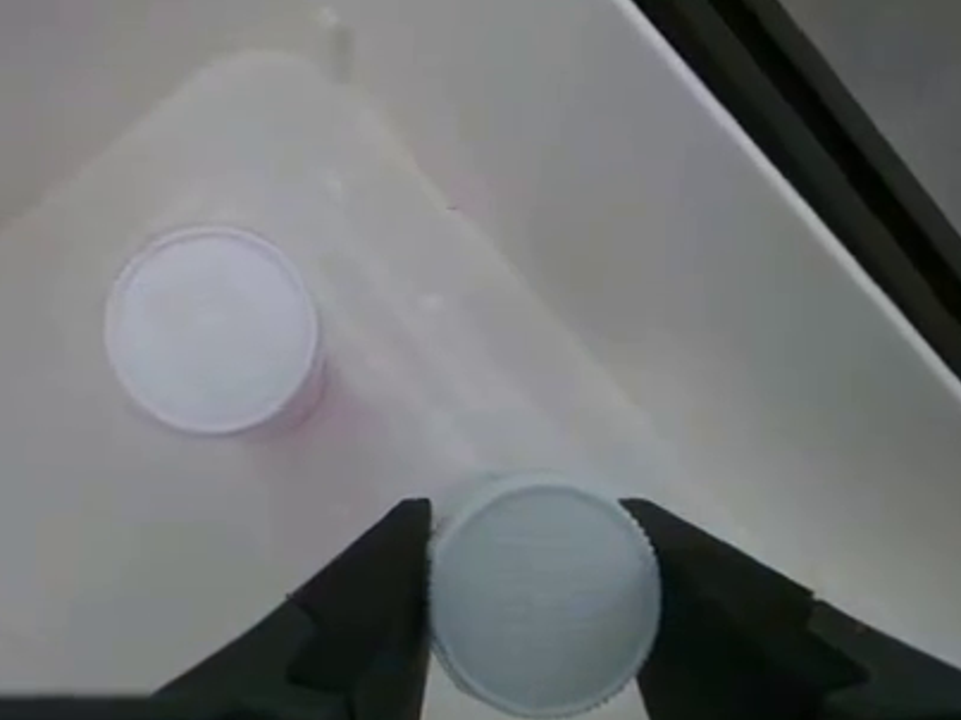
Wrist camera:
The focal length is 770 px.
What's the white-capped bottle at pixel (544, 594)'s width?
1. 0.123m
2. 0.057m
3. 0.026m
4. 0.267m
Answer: 3. 0.026m
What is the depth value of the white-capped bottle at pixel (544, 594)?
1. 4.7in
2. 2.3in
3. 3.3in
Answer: 3. 3.3in
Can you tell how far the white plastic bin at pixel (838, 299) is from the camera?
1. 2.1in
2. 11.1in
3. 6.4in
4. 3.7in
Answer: 4. 3.7in
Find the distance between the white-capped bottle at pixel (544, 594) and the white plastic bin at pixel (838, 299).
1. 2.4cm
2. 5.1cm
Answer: 2. 5.1cm
